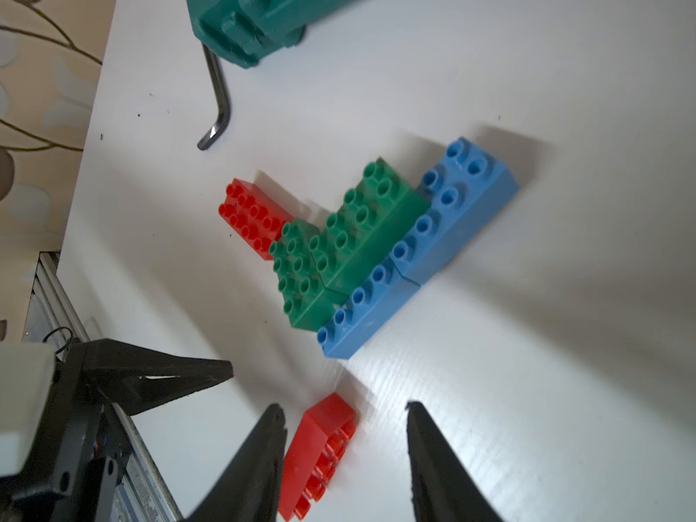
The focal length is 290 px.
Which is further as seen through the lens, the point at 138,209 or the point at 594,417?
the point at 138,209

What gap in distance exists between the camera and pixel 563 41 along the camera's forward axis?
134mm

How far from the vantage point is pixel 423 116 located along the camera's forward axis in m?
0.16

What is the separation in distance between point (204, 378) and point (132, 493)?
0.23 meters

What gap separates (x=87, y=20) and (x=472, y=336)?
25.03 inches

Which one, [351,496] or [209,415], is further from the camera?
[209,415]

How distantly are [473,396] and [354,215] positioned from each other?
104 mm

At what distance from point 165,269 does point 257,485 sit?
0.27m

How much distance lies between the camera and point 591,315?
0.424 feet

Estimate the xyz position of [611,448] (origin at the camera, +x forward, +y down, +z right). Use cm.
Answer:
(12.6, 7.2, 10.9)

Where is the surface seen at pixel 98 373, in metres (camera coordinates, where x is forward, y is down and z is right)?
(0.174, 0.064, -0.152)

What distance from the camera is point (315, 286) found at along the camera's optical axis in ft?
0.51

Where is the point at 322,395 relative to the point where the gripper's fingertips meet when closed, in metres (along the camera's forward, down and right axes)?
(0.097, 0.033, -0.014)

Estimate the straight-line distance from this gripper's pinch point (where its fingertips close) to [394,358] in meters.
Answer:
0.08

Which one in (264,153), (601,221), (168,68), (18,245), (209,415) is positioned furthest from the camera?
(18,245)

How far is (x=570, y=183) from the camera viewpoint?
0.434 feet

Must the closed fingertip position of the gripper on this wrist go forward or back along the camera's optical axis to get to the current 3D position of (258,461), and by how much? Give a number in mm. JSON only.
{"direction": "back", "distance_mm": 25}

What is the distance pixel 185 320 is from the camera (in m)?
0.27

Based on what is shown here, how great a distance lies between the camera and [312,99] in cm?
19.8

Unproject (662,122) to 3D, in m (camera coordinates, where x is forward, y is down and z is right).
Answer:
(0.119, -0.051, 0.124)

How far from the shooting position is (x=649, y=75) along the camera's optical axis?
0.12 meters

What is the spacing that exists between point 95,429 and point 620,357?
0.929ft

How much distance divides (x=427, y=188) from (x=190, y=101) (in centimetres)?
25.2

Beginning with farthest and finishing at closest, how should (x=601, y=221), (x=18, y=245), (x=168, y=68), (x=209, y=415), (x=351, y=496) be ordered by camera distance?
(x=18, y=245) > (x=168, y=68) > (x=209, y=415) > (x=351, y=496) > (x=601, y=221)

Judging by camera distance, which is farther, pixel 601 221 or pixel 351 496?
pixel 351 496

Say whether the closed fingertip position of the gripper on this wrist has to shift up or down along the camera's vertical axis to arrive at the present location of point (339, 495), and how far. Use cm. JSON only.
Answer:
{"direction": "down", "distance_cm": 8.9}

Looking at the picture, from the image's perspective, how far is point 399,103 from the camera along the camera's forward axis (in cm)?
16.9
